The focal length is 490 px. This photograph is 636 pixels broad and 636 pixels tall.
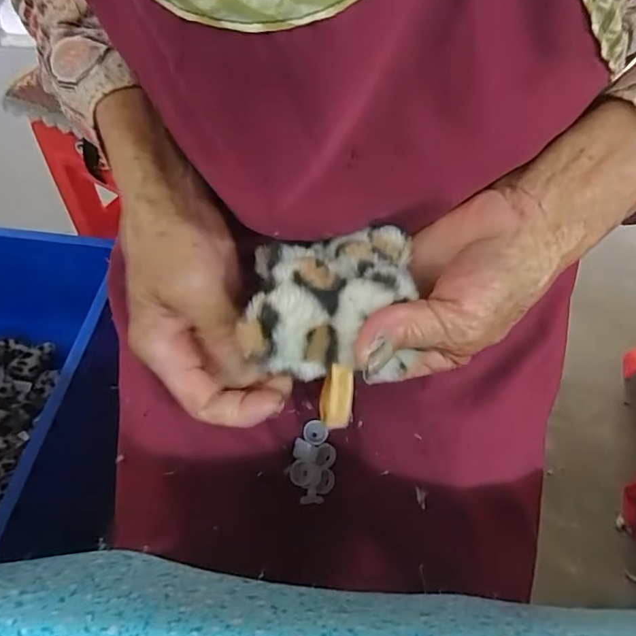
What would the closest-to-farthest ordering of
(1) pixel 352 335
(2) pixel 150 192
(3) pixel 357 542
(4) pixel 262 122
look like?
(4) pixel 262 122 → (1) pixel 352 335 → (2) pixel 150 192 → (3) pixel 357 542

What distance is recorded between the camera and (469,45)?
0.551ft

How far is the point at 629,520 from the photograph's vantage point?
0.819 meters

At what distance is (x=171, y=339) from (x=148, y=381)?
76 mm

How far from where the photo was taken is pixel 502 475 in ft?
0.868

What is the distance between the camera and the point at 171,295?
9.11 inches

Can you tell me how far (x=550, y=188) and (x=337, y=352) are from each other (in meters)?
0.128

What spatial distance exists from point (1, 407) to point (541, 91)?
0.939 m

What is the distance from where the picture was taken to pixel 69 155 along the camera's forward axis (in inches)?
29.34

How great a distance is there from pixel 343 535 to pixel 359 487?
3.1 cm

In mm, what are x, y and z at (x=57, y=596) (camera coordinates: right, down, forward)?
(-71, 76, 137)

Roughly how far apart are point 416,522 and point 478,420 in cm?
6.5

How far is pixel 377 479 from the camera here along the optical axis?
0.269 m

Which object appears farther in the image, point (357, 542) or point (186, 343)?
point (357, 542)

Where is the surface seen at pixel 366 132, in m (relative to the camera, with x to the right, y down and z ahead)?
(0.020, -0.074, 0.195)

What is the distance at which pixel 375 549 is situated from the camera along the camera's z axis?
259 millimetres

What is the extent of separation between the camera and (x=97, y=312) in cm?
73.1

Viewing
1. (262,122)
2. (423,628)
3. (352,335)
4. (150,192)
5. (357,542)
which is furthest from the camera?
(357,542)

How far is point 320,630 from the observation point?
128 mm

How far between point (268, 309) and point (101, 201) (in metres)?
0.871

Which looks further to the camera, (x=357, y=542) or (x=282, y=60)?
(x=357, y=542)

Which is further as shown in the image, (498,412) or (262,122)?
(498,412)

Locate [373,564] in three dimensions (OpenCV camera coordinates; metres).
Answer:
(0.030, 0.132, 0.258)
